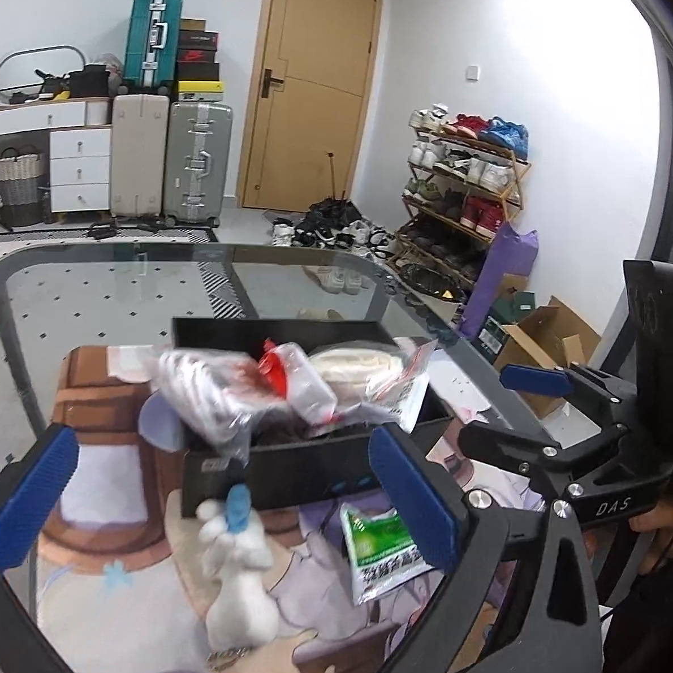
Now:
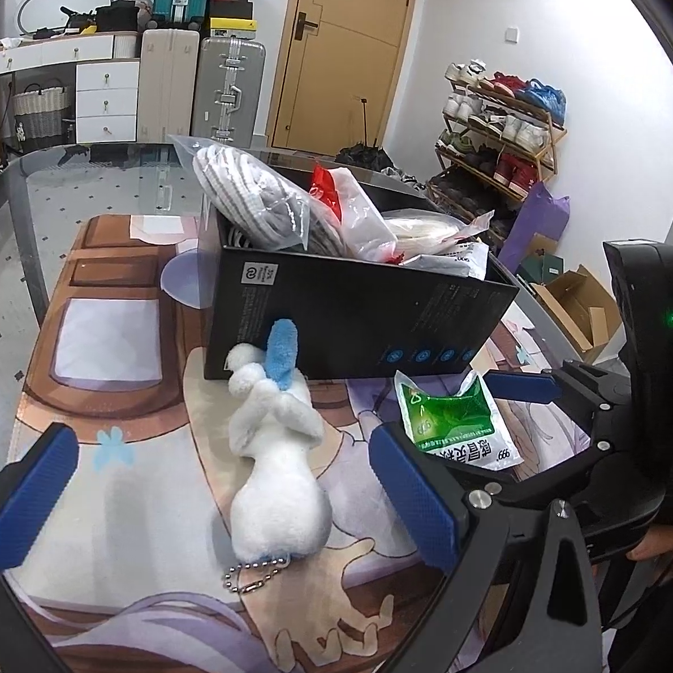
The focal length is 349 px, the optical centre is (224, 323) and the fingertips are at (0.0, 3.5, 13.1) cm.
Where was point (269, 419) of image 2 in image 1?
[229, 560]
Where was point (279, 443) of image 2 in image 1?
[238, 575]
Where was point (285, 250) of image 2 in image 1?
[234, 448]
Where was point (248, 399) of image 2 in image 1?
[214, 545]
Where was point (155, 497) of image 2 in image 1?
[150, 611]
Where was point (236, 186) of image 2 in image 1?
[192, 406]
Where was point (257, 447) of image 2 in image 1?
[223, 576]
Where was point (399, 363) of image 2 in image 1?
[343, 490]
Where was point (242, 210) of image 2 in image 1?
[198, 425]
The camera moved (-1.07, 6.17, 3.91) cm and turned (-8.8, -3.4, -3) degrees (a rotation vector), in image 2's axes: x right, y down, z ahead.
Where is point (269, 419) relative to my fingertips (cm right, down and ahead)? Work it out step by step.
In image 1: (229, 560)
Lens distortion: too large to triangulate
Depth ~ 12.8 cm
Right of the camera = (x - centre x) * depth / focal length = (269 - 224) * 12.8 / 349 = 1.7 cm
Down from the camera = (y - centre y) * depth / focal length = (419 - 323) * 12.8 / 349 = 3.5 cm
Offset = (right, down, depth) - fingertips = (1.7, 3.5, 12.8) - (0.0, 3.5, 13.1) = (1.7, 0.0, -0.3) cm
Between the fingers? yes
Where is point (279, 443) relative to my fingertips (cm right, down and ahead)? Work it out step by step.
In image 1: (238, 575)
Lens distortion: too large to triangulate
Depth ~ 12.4 cm
Right of the camera ~ 2.1 cm
Down from the camera ~ 4.5 cm
Offset = (right, down, depth) - fingertips = (2.1, 4.5, 12.4) - (0.0, 3.5, 13.1) = (2.1, 1.0, -0.7) cm
Between the fingers? maybe
